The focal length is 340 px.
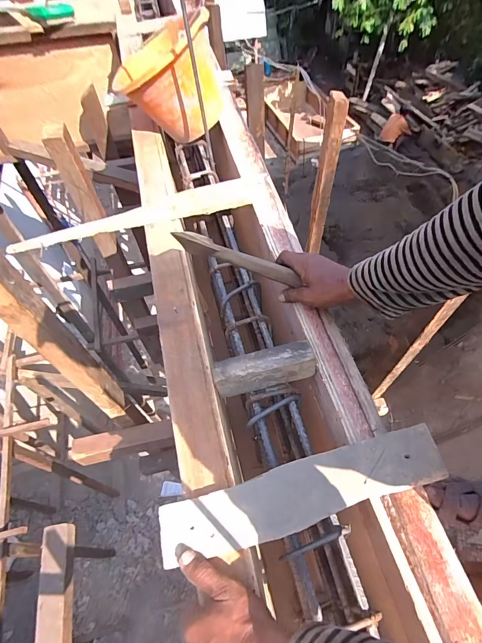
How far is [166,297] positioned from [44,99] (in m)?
1.470

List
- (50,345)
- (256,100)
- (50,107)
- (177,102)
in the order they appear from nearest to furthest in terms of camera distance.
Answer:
(50,345)
(177,102)
(256,100)
(50,107)

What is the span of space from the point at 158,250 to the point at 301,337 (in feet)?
1.113

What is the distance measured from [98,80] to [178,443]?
1664mm

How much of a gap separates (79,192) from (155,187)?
0.307 m

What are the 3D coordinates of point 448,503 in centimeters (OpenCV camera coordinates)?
(34.9, 30.7, 50.0)

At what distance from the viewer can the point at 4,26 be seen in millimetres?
1416

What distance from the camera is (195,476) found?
0.408 meters

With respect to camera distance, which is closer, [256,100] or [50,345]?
[50,345]

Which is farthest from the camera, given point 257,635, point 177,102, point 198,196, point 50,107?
point 50,107

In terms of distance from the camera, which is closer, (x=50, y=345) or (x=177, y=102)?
(x=50, y=345)

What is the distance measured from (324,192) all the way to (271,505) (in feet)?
3.388

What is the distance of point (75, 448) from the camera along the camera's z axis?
32.56 inches

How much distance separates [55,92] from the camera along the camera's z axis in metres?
1.578

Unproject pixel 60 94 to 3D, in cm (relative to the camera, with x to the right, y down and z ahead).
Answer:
(-72.6, -89.8, 158.7)

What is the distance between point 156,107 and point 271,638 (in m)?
0.954

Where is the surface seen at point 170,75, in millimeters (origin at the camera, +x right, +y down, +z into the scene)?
(-136, -481, 770)

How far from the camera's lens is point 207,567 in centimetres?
32.4

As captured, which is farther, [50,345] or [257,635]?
[50,345]

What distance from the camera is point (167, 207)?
713 mm

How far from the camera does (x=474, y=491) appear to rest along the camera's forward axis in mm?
500

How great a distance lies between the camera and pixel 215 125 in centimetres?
90.0

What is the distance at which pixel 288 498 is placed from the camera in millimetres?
367
